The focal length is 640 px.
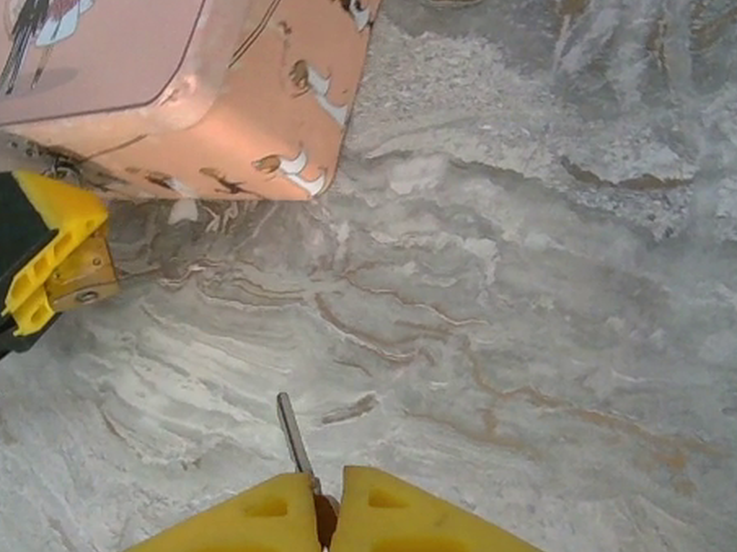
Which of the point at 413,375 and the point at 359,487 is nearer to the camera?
the point at 359,487

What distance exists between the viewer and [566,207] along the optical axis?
211mm

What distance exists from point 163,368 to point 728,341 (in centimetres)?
22.4

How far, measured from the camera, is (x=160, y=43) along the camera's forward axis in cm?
21.2

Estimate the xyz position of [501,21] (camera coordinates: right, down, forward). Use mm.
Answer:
(51, -98, 247)

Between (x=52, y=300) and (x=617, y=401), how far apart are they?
0.215 m

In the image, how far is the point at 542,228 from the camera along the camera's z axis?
21.3 cm

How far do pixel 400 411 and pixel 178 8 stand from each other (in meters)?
0.158

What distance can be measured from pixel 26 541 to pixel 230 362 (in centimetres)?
15.3

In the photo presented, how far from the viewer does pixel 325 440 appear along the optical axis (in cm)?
23.3

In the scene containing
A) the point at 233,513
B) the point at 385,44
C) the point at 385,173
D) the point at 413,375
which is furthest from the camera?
the point at 385,44

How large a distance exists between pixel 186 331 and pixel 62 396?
0.314ft

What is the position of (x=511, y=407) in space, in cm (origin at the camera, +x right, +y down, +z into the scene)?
(4.4, 4.1, 20.0)

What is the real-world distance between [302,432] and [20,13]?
24.7 cm

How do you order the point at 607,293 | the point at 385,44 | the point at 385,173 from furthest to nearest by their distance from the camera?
the point at 385,44, the point at 385,173, the point at 607,293

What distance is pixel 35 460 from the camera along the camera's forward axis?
32.4 centimetres

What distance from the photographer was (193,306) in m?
0.293

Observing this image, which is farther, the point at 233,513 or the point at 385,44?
the point at 385,44

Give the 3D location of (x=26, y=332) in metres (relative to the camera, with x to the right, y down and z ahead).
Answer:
(-0.147, 0.025, 0.262)

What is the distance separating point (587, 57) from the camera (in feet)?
0.730

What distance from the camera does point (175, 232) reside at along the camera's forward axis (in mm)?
317

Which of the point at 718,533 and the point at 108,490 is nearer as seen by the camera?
the point at 718,533

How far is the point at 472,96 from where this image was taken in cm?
24.3
